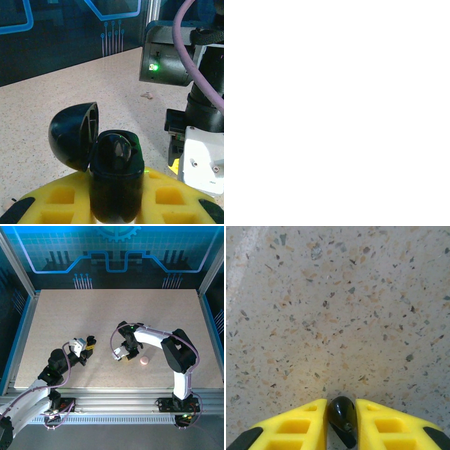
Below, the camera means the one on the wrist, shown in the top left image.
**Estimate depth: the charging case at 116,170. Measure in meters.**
0.059 m

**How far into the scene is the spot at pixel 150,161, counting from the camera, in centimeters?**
32.1 cm

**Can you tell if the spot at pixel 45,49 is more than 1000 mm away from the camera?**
no

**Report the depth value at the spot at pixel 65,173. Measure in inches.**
11.9 in

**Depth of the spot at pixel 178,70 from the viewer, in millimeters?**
196 mm

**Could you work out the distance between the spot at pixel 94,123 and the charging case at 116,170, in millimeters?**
38 mm

